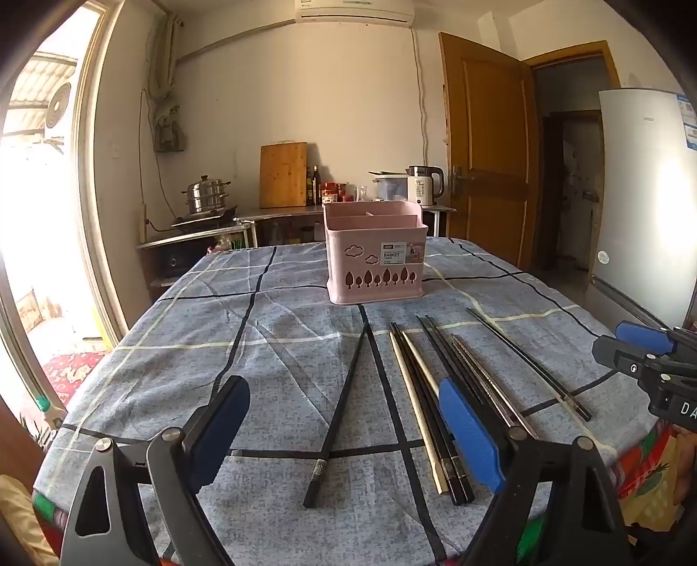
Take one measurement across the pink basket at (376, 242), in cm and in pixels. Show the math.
True size: about 14.2 cm
Opposite edges: (327, 254), (424, 249)
Size in pixels = sqrt((424 - 327)^2 + (254 - 249)^2) = 97 px
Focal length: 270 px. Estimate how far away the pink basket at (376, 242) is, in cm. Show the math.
Depth = focal length * true size / size in pixels = 270 * 14.2 / 97 = 39.5 cm
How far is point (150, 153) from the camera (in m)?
1.145
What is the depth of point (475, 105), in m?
1.155
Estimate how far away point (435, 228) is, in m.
1.406
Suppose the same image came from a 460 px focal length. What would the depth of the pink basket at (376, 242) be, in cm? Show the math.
Depth = focal length * true size / size in pixels = 460 * 14.2 / 97 = 67.3 cm
